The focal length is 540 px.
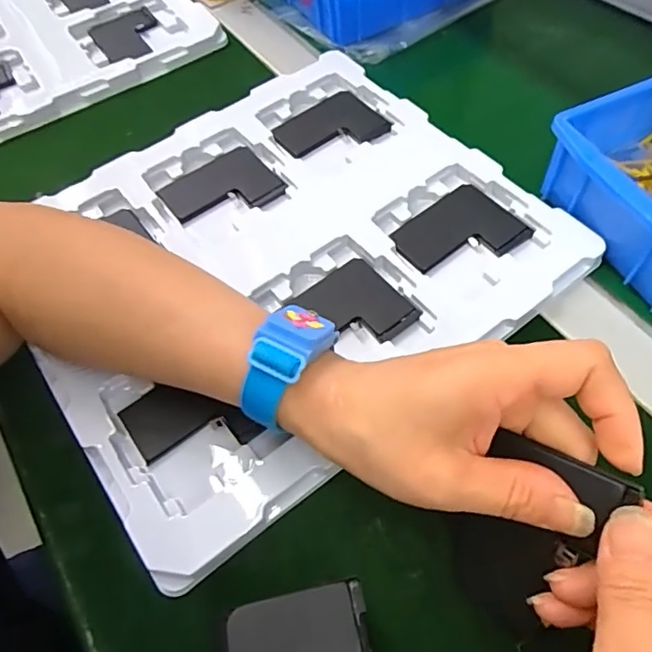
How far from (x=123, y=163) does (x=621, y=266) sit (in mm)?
352

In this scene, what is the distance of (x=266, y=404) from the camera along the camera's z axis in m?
0.234

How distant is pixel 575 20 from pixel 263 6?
295 mm

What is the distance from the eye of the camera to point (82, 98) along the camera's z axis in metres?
0.447

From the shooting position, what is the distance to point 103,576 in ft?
0.864

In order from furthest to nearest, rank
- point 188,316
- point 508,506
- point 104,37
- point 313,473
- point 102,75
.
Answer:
point 104,37
point 102,75
point 313,473
point 188,316
point 508,506

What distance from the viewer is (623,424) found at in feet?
0.608

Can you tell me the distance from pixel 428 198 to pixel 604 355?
21.7 centimetres

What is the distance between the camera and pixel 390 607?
25.2 cm

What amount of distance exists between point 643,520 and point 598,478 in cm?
1.9

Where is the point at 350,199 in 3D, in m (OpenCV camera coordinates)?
(0.017, -0.088, 0.371)

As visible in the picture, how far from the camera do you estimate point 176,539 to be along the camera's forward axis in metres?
0.259

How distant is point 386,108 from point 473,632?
14.08 inches

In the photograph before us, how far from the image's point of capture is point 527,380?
7.52 inches

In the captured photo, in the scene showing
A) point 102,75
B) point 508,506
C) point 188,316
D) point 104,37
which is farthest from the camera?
point 104,37

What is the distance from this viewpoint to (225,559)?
25.8 centimetres

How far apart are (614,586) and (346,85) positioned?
1.296 feet

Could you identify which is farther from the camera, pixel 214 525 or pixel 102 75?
pixel 102 75

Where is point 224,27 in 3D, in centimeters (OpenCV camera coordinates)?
(-9.4, -27.7, 49.7)

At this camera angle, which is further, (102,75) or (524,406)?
(102,75)

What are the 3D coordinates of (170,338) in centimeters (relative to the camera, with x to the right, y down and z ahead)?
(-7.2, 0.6, 24.8)

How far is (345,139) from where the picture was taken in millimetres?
415

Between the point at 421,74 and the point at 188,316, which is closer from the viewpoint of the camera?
the point at 188,316
